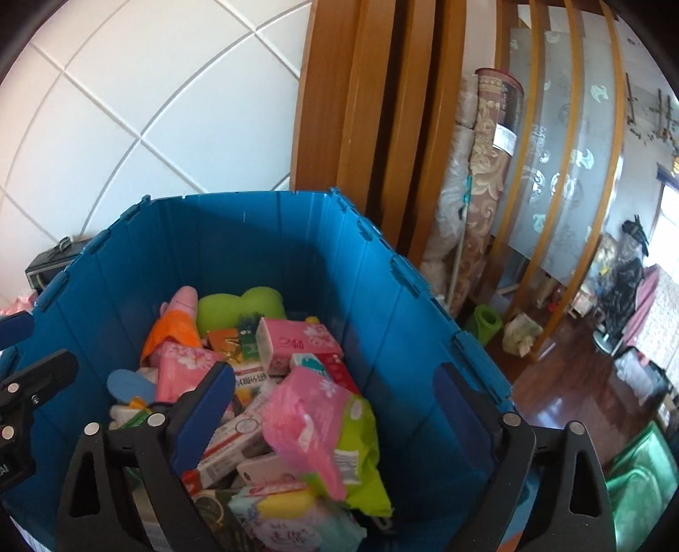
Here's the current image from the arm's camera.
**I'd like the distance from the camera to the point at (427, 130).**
Close to 69.4 cm.

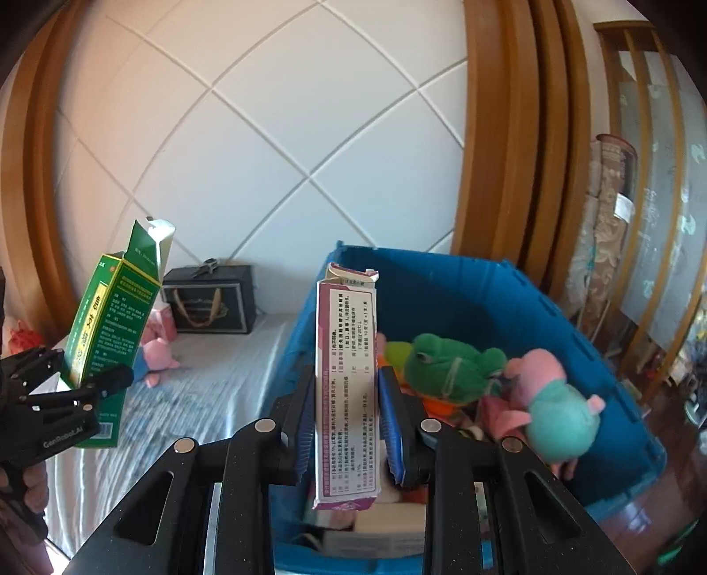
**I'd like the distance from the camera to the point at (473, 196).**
Close to 69.5 cm.

